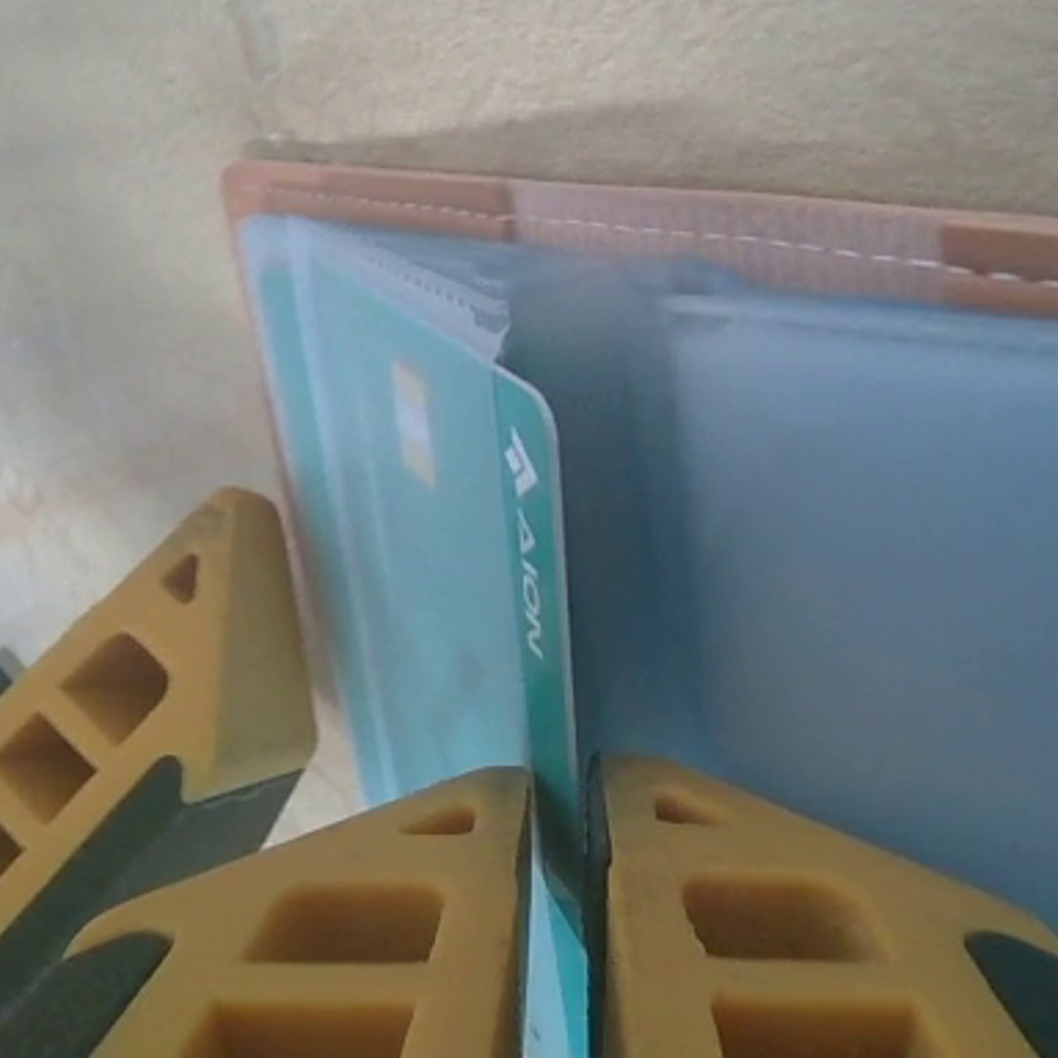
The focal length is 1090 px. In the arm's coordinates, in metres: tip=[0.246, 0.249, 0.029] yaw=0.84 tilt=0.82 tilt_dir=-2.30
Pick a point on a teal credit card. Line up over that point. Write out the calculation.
Teal credit card: pixel (530, 590)
Going straight down, the gripper lands at: (686, 725)
Offset right in the image ≈ -0.008 m
Offset up in the image ≈ 0.017 m
Image right, in the arm's axes = (cos(yaw), sin(yaw)) = (cos(0.84), sin(0.84)) = (0.667, 0.745)
Image up, in the arm's axes = (-sin(yaw), cos(yaw)) = (-0.745, 0.667)
Move = offset right × image right + offset up × image up = -0.008 × (0.667, 0.745) + 0.017 × (-0.745, 0.667) = (-0.018, 0.005) m
Target = tip + move = (0.246, 0.249) + (-0.018, 0.005) = (0.228, 0.254) m
Distance to move = √((-0.018)² + 0.005²) = 0.019 m
Lined up before moving (within 0.02 m)? 0.019 < 0.02, so yes
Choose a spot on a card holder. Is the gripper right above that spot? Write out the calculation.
Card holder: pixel (1009, 646)
Going straight down, the gripper lands at: (686, 725)
Offset right in the image ≈ 0.027 m
Offset up in the image ≈ 0.023 m
Image right, in the arm's axes = (cos(yaw), sin(yaw)) = (cos(0.84), sin(0.84)) = (0.667, 0.745)
Image up, in the arm's axes = (-sin(yaw), cos(yaw)) = (-0.745, 0.667)
Move = offset right × image right + offset up × image up = 0.027 × (0.667, 0.745) + 0.023 × (-0.745, 0.667) = (0.001, 0.035) m
Target = tip + move = (0.246, 0.249) + (0.001, 0.035) = (0.247, 0.284) m
Distance to move = √(0.001² + 0.035²) = 0.035 m
Lined up (within 0.02 m)? 0.035 ≥ 0.02, so no
